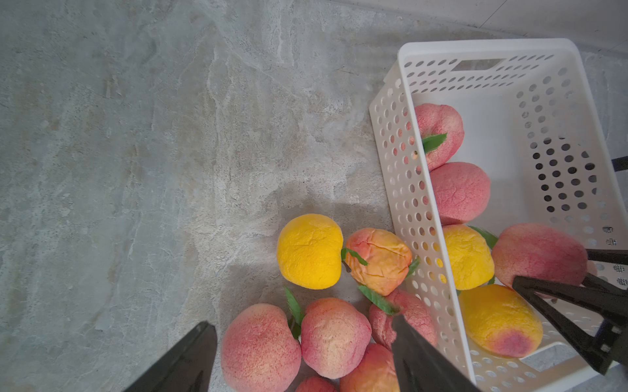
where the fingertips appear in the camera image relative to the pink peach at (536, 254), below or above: below
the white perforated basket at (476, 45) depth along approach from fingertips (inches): 8.3
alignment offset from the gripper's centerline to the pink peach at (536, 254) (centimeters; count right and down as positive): 24.0, 5.9
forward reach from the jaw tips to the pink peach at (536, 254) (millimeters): 119
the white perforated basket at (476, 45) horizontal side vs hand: right
